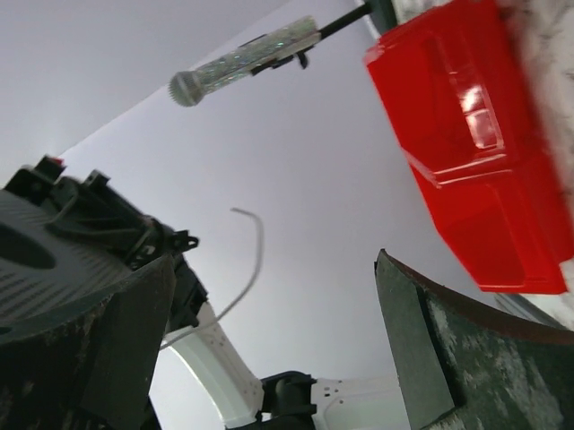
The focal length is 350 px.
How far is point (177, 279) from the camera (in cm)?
43.6
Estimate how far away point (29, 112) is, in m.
0.781
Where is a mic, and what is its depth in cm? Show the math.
Location: (275, 47)
Edge pixels: (172, 95), (317, 28)
Size in pixels = √((317 − 172)² + (95 − 28)²) = 160 px
True size ≈ 22.9 cm
Distance = focal length × true size / size in pixels = 350 × 22.9 / 160 = 50.1 cm
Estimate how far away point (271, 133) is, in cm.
82.3
